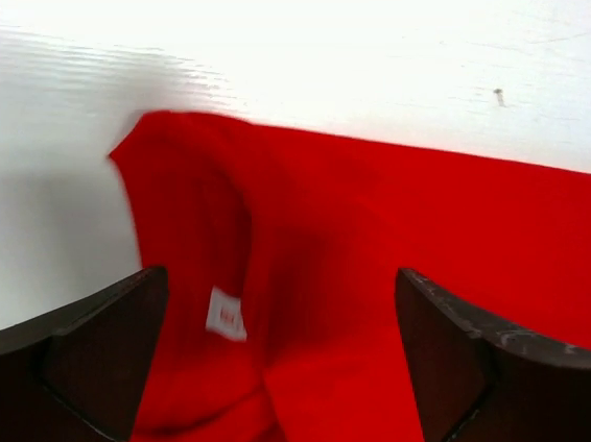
Please estimate how far the spot at (154, 258) lies from the spot at (425, 162). (in m) Leave out the unit.
0.141
Which of the two, the spot at (563, 201) or the spot at (154, 258), is further from the camera?
spot at (563, 201)
Find the distance between the spot at (425, 162) and the camera. (in m) Leave out the unit.
0.210
